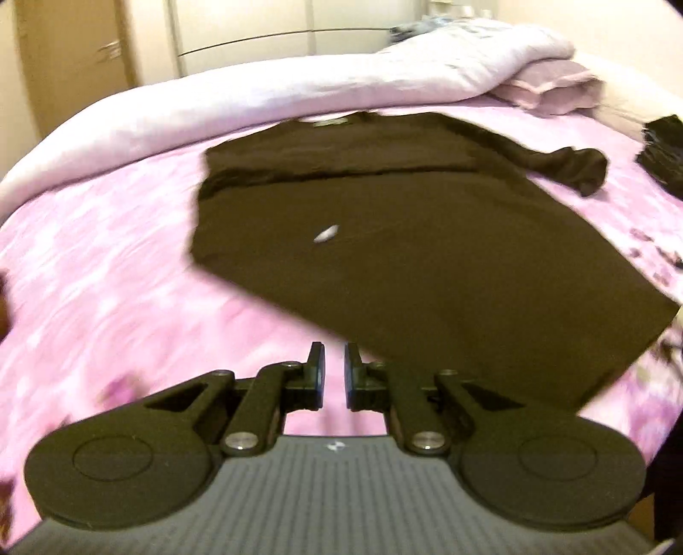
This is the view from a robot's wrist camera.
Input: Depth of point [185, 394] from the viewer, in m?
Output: 0.080 m
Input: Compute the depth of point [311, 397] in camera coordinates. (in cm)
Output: 9.7 cm
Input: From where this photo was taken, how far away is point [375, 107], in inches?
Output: 26.3 in
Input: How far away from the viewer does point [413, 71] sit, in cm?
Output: 65.5 cm
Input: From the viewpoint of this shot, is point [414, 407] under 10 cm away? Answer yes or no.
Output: Yes
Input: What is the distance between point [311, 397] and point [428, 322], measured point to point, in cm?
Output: 14.2 cm
